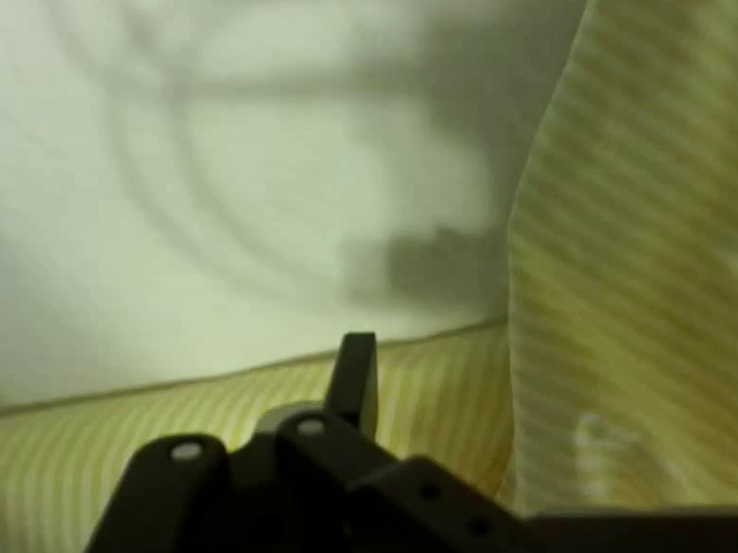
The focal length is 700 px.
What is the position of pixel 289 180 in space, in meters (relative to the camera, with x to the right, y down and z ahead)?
(-0.030, -0.037, 0.269)

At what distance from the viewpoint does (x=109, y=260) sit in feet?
0.971

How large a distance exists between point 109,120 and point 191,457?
200 mm

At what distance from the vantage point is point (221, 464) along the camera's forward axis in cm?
11.0

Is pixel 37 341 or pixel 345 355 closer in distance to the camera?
pixel 345 355

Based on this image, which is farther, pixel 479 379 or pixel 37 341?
pixel 37 341

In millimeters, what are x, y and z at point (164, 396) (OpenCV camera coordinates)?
(-86, 51, 307)

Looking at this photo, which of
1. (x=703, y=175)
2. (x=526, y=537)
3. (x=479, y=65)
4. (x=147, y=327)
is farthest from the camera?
(x=147, y=327)

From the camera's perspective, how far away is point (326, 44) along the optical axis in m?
0.249

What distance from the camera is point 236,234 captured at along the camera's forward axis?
28.1cm

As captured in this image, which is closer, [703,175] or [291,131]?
[703,175]

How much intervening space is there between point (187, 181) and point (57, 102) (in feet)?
0.186

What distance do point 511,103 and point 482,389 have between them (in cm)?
10.5

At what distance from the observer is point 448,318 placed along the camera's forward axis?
27.9 centimetres

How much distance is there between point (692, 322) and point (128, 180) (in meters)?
0.212

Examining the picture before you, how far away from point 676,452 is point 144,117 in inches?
8.59

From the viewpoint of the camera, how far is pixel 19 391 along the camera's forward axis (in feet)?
1.076

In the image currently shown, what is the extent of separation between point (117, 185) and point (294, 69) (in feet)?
0.282

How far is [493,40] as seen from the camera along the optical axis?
0.240 meters

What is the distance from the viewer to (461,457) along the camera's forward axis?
0.253 metres

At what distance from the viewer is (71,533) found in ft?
0.990

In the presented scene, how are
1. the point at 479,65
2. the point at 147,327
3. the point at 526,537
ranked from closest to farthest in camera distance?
the point at 526,537 < the point at 479,65 < the point at 147,327

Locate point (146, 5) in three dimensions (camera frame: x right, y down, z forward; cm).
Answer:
(-7.8, -9.6, 25.5)
